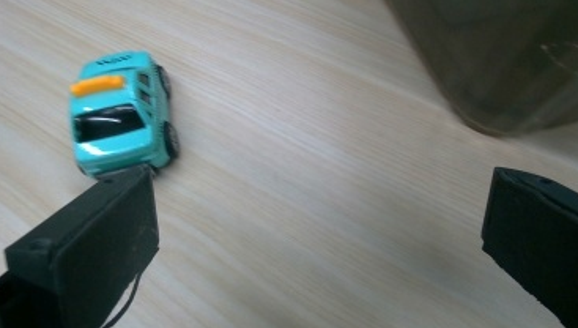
1. What distance separates point (522, 305) from the camera? Answer in a sentence.
I'd estimate 5.2 inches.
2. i need the depth for point (525, 294)
Answer in a sentence.
That's 5.3 inches.
3. Estimate the camera's range to point (170, 260). Tell me briefly.
Approximately 5.6 inches.
4. Tell me if point (82, 108) is farther away than point (144, 186). True or false?
true
5. closer one? point (559, 128) / point (323, 319)
Answer in a sentence.
Point (323, 319) is nearer.
